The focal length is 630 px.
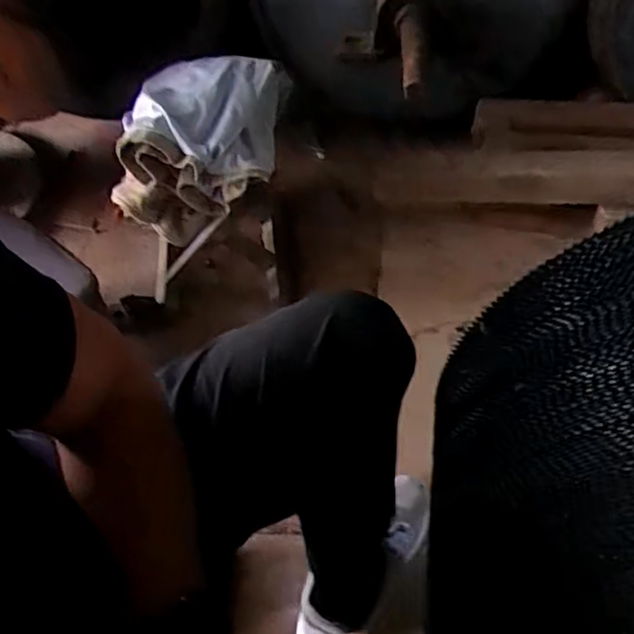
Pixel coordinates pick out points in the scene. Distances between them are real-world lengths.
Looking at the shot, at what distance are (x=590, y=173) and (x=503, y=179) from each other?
143mm

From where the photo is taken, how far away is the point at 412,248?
130.0 cm

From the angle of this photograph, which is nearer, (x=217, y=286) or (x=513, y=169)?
(x=513, y=169)

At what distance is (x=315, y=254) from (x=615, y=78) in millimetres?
729

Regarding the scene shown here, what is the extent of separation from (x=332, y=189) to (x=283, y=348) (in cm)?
86.7

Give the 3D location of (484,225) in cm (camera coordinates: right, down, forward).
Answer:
(31.9, -17.4, 119.9)

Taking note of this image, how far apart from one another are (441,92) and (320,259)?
45.3 centimetres

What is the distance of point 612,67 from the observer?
125.0cm

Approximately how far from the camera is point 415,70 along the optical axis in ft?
3.80

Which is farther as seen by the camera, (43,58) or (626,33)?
(626,33)

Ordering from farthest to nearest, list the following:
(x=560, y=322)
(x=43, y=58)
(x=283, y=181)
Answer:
(x=283, y=181) > (x=43, y=58) > (x=560, y=322)

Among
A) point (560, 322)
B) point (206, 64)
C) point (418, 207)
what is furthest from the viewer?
point (418, 207)

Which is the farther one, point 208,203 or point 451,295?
point 451,295

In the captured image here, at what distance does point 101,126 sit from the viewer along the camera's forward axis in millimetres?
1411

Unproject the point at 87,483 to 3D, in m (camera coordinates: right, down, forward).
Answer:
(-0.160, 0.116, 0.437)

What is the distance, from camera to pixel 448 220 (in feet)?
4.02

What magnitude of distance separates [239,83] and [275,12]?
1.151 ft

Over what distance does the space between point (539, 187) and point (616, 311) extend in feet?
2.52

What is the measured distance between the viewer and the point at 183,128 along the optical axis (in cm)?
87.3

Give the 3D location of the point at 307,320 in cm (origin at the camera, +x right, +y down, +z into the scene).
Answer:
(-0.9, 0.3, 60.3)

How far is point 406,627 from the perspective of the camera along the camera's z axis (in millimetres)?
846

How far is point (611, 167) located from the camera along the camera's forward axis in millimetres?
1049

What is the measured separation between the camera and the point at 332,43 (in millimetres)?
1187
